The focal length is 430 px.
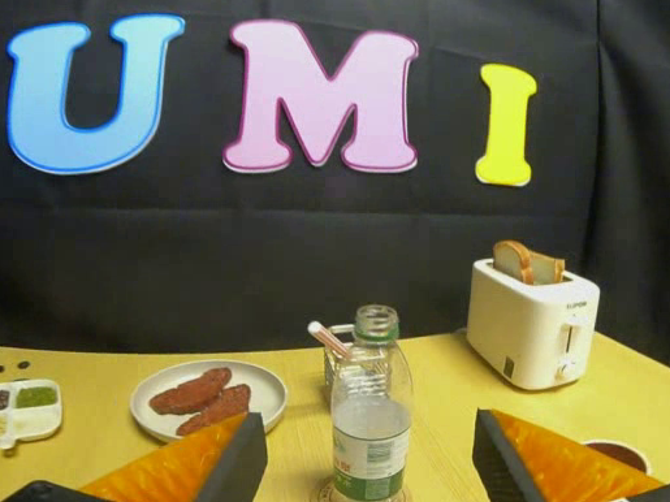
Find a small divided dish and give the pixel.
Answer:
[11, 411]

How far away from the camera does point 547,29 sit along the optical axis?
835 millimetres

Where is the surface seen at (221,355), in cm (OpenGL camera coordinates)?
(-18.3, -19.0, -64.6)

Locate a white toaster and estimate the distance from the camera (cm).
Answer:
[531, 323], 50.3 cm

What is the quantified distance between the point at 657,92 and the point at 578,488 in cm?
117.8

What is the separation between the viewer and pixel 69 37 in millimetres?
514

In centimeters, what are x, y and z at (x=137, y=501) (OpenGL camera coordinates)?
(-5.2, -7.2, -8.1)

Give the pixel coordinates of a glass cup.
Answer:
[340, 356]

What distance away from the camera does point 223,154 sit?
2.105 feet

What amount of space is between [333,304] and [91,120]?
54.4 centimetres

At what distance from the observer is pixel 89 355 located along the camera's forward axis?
0.577 metres

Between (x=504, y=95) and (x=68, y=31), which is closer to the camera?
(x=68, y=31)

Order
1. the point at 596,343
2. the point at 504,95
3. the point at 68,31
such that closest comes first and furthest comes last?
the point at 68,31
the point at 596,343
the point at 504,95

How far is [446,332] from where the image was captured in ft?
2.784

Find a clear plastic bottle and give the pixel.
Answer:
[370, 418]

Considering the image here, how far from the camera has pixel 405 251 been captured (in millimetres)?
786

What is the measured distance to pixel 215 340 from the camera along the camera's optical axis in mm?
687

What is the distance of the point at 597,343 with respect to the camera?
0.647 metres

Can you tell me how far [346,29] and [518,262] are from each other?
1.810 ft

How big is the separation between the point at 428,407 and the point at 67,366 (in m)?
0.526

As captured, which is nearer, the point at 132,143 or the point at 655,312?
the point at 132,143
